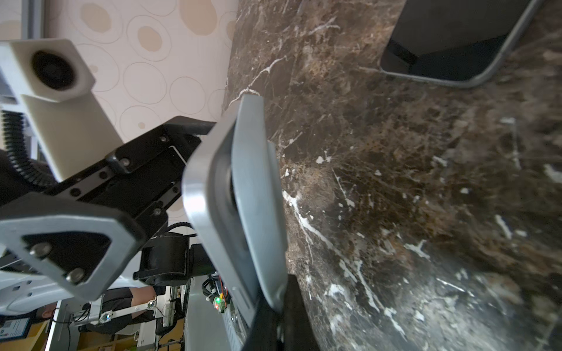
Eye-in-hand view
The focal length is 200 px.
(1) Depth reading at the point at (489,264)? Give it in inches.
Solution: 3.8
(2) Depth reading at the point at (357,333)? Give it in inches.
Solution: 6.0
(3) Depth reading at the point at (447,170)? Give it in inches.
Solution: 4.5
(4) Depth reading at the point at (512,337)? Give it in inches.
Solution: 3.5
